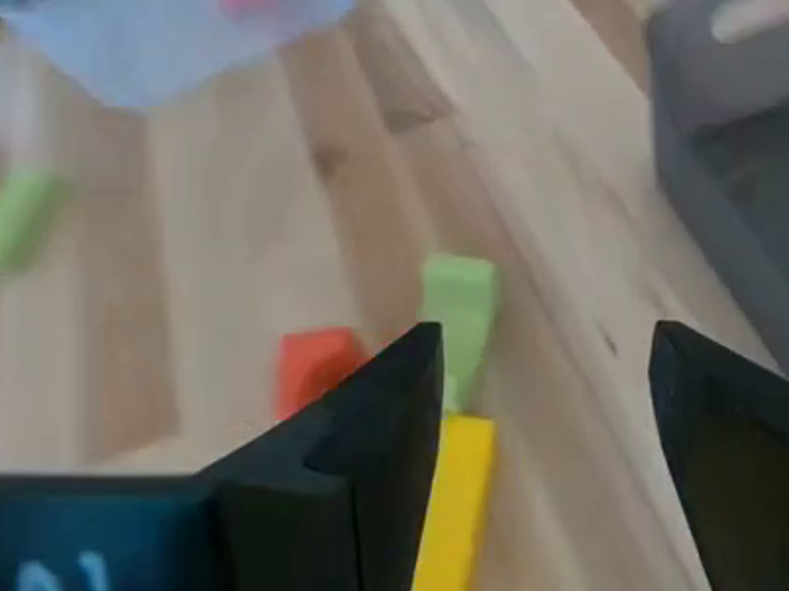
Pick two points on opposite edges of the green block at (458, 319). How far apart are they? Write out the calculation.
Physical size ~ 6.2 cm
Opposite edges: (454, 411), (462, 256)
Size in pixels = sqrt((462 - 454)**2 + (411 - 256)**2) = 155 px
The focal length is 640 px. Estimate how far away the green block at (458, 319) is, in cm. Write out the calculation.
Depth = focal length * physical size / size in pixels = 640 * 6.2 / 155 = 25.6 cm
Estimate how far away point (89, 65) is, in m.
0.35
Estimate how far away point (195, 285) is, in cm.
30.8
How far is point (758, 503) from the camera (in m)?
0.07
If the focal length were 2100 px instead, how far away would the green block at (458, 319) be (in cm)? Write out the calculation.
Depth = focal length * physical size / size in pixels = 2100 * 6.2 / 155 = 84.0 cm
